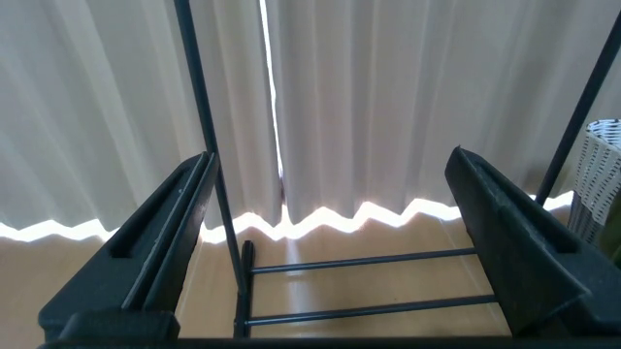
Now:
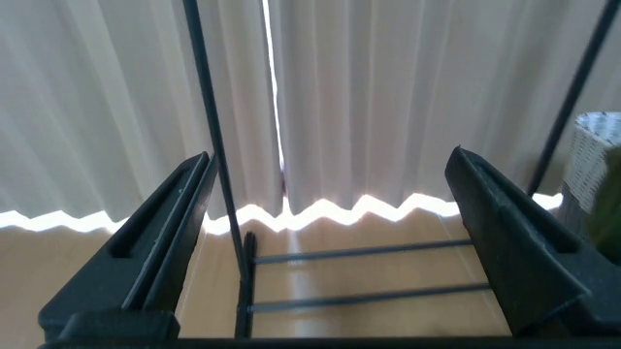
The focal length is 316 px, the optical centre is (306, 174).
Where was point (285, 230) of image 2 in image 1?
[284, 238]
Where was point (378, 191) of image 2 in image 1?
[380, 197]
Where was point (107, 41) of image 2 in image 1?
[97, 44]
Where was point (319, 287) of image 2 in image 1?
[319, 299]
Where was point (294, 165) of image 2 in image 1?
[293, 171]
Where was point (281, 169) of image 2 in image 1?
[280, 175]
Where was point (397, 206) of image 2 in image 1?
[399, 213]
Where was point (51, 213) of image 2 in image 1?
[42, 223]
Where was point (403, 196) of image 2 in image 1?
[405, 202]
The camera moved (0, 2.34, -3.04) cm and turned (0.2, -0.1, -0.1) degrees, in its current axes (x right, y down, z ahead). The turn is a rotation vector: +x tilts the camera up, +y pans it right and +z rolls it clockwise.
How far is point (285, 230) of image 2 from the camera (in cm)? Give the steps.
In image 1: (284, 238)
Lens distortion: small
Without the rotation = (284, 238) rotated by (-0.2, 0.1, 0.1) degrees = (284, 239)
Shift in y = 239 - 230 = 9 px, too small to triangulate
Estimated depth ≈ 100.7 cm
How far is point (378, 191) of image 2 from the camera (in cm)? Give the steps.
In image 1: (380, 197)
Lens distortion: small
Without the rotation = (380, 197) rotated by (-0.2, 0.1, 0.1) degrees = (381, 198)
Shift in y = 198 - 191 = 7 px, too small to triangulate
Estimated depth ≈ 102.0 cm
